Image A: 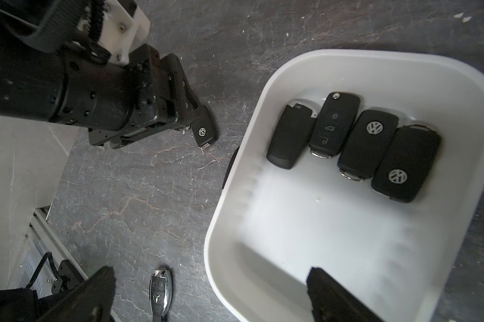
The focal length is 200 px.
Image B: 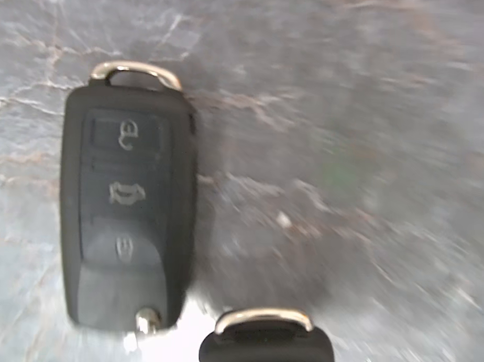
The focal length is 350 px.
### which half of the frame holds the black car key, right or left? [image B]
left

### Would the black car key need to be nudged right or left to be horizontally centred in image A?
left

